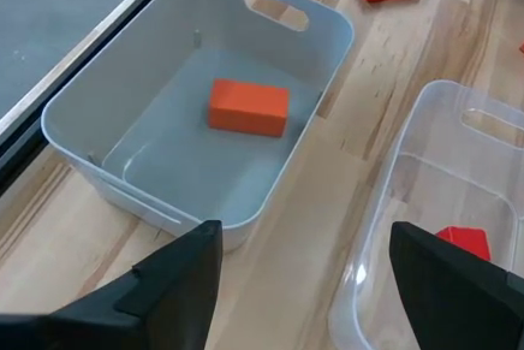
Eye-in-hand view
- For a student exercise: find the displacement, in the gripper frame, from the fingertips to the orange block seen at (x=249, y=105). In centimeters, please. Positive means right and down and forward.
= [-3.3, -0.1, +20.8]
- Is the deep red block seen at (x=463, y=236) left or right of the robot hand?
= right
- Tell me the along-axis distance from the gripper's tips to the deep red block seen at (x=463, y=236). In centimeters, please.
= 15.1
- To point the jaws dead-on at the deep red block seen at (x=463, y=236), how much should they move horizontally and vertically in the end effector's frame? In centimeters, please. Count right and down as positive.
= [+12.3, +8.3]
